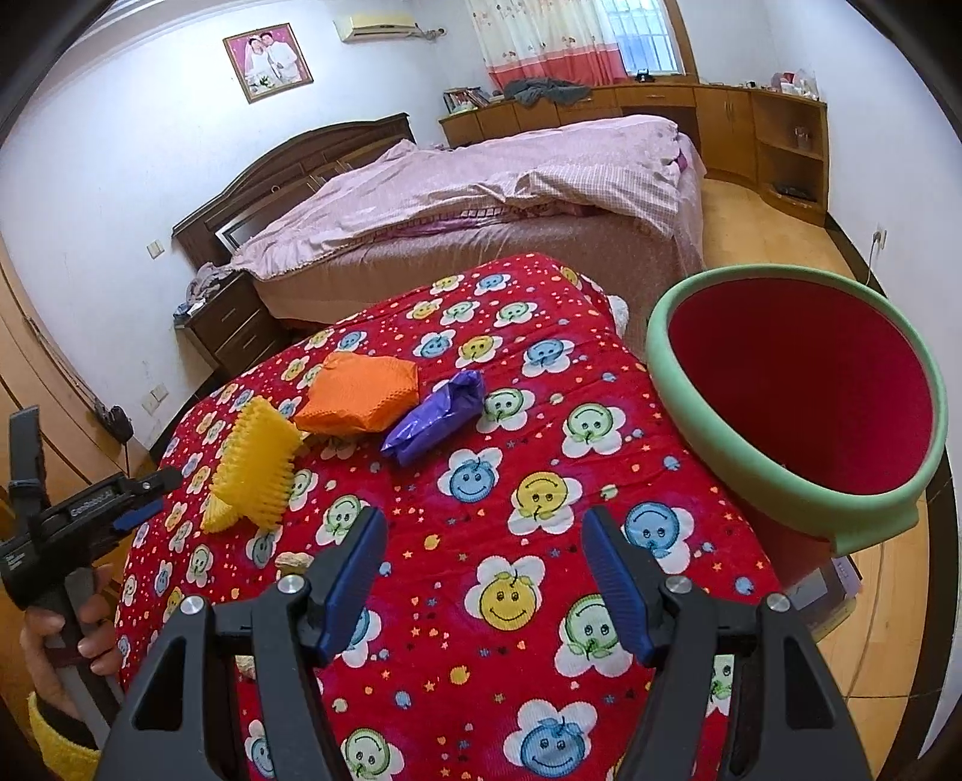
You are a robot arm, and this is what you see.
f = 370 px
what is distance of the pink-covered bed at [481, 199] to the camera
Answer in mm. roughly 808 mm
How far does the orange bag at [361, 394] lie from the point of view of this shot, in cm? roughly 24.4 cm
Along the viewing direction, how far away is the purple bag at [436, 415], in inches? roughly 8.7 in
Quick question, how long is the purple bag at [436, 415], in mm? roughly 74 mm
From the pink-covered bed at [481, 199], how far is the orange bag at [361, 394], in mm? roughly 778 mm
